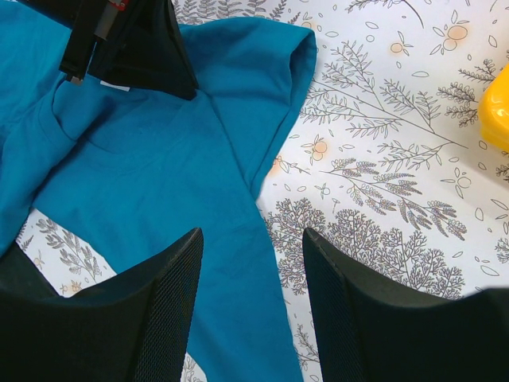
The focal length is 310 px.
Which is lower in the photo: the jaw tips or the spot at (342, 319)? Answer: the spot at (342, 319)
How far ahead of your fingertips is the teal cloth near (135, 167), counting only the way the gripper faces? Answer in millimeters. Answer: 136 millimetres
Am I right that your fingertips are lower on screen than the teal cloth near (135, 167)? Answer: yes
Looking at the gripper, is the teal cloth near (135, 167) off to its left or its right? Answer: left
